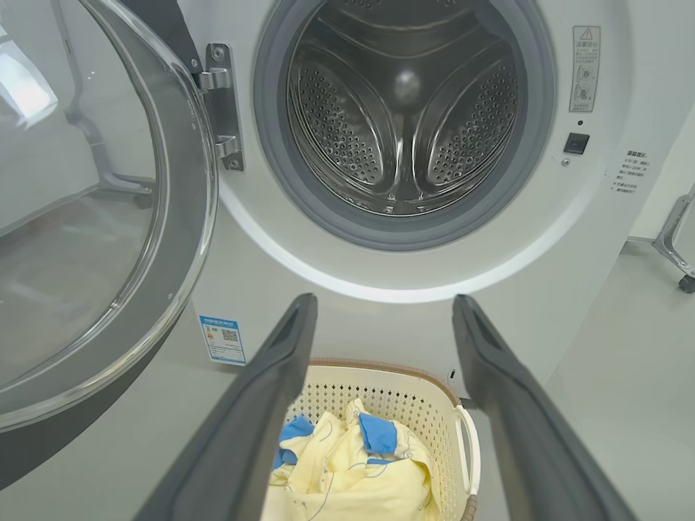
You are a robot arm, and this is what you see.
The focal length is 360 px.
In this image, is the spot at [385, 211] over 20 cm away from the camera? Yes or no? Yes
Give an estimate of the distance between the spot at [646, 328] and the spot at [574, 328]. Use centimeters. 52.4
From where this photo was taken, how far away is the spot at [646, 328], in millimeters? 793
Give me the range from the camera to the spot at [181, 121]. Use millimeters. 300
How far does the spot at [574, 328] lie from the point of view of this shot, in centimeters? 47.2
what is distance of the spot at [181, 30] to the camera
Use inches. 13.3
